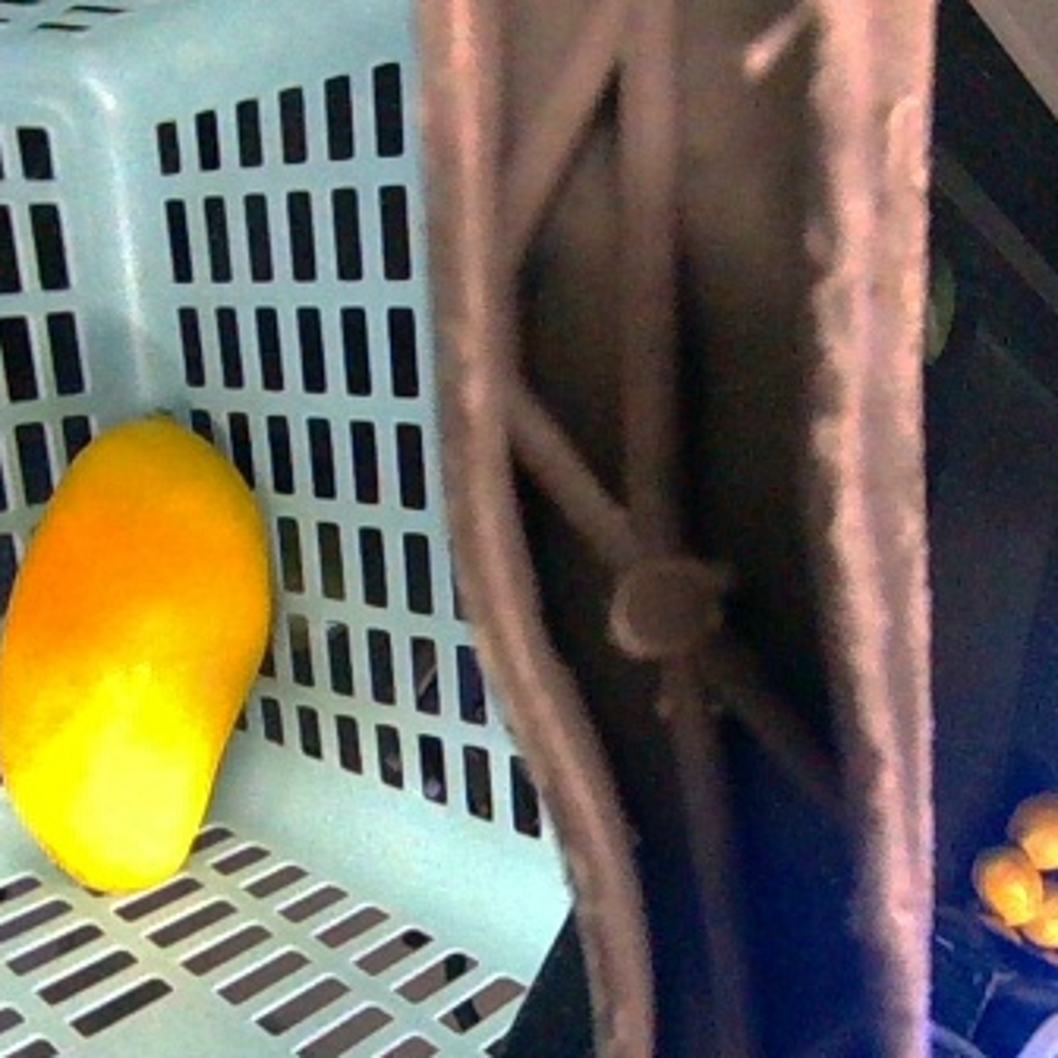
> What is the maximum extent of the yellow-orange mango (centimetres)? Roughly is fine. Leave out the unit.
11
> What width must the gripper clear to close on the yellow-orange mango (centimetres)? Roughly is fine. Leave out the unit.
6
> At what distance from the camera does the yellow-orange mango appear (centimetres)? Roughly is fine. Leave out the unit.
29
